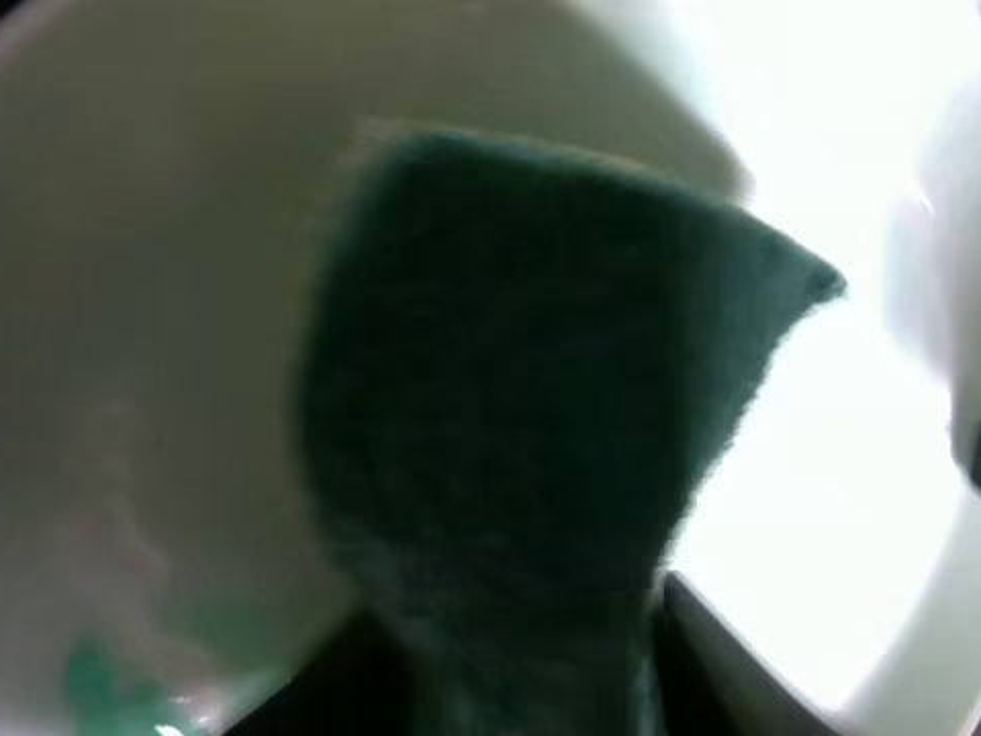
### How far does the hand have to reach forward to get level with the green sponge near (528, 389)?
0.6 cm

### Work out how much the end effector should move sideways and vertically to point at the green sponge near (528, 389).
right: 0.0 cm, up: 3.2 cm

